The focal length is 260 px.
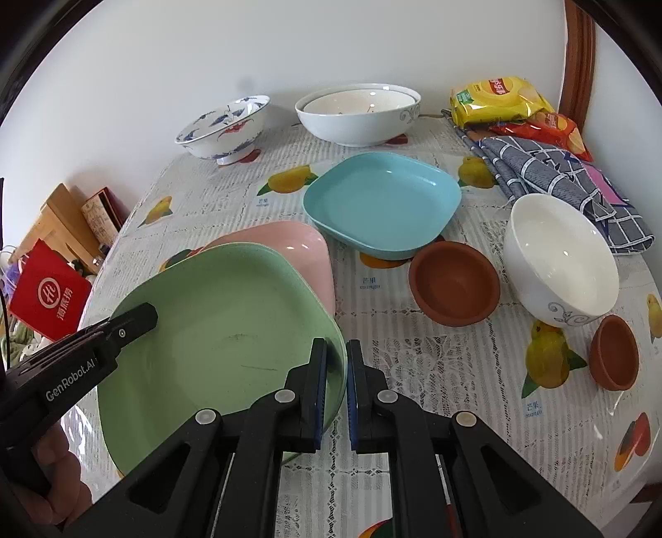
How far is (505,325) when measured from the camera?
0.572ft

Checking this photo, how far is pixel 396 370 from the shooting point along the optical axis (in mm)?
172

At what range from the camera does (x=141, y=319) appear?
13.3cm

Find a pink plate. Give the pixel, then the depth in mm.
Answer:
(298,244), 213 mm

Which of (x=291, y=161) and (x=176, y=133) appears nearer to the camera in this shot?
(x=291, y=161)

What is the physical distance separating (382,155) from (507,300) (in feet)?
0.693

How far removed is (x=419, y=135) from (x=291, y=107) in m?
0.266

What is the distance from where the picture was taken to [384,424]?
6.8 cm

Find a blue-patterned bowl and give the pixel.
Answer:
(223,124)

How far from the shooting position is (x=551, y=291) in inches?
4.80

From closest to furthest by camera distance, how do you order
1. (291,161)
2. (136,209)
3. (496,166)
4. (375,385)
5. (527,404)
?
(375,385), (527,404), (496,166), (291,161), (136,209)

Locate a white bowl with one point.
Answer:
[558, 257]

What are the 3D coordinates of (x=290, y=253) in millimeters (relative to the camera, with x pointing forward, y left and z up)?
(215, 39, 25)

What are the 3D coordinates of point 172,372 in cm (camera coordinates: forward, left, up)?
(14.0, 11.1, -6.1)

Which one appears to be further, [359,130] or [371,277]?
[359,130]

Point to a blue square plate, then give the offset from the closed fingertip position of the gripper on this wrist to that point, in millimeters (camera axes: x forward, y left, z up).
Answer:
(380, 199), offset (135, -47, 127)

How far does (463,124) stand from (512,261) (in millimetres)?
316

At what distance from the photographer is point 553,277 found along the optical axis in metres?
0.186

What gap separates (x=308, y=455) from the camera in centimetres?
14.7

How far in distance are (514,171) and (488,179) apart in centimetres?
4.3

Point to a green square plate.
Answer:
(219,339)

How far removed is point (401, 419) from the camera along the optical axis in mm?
65

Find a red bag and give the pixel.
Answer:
(49, 294)
